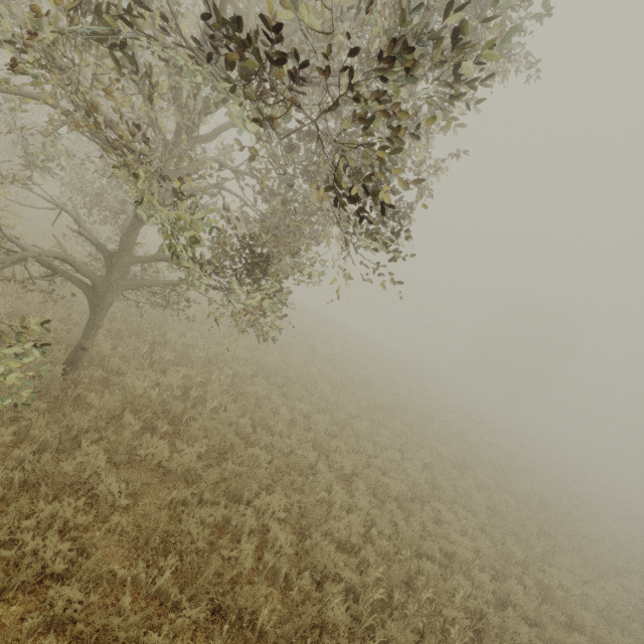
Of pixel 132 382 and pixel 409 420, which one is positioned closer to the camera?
pixel 132 382

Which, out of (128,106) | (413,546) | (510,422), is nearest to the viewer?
(128,106)

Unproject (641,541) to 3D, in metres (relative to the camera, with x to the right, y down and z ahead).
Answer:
(18.70, 12.87, 18.84)

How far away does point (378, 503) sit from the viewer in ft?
27.7

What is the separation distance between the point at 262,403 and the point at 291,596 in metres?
5.54

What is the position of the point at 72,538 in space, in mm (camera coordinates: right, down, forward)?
(-3269, 2846, 4227)

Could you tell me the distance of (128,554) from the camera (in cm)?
439

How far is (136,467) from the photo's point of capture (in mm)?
5719

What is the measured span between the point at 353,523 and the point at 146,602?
402cm

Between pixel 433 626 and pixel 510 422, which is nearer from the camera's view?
pixel 433 626

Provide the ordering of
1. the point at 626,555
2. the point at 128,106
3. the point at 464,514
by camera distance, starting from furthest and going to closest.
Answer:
the point at 626,555 > the point at 464,514 > the point at 128,106

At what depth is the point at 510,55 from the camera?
543 cm

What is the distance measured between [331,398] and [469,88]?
11.2 meters

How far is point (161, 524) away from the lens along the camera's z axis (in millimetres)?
4434

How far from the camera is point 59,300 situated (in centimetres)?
876

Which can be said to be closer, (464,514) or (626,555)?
(464,514)

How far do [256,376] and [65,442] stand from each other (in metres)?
6.67

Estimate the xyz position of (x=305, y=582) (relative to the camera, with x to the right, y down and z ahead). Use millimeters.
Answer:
(-264, 4143, 5129)

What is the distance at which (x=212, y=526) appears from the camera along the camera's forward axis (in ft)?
18.0

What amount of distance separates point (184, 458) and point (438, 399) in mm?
23475

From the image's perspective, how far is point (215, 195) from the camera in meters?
7.55

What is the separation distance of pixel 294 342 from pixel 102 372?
1168 centimetres

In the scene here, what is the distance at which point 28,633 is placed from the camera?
3.22m
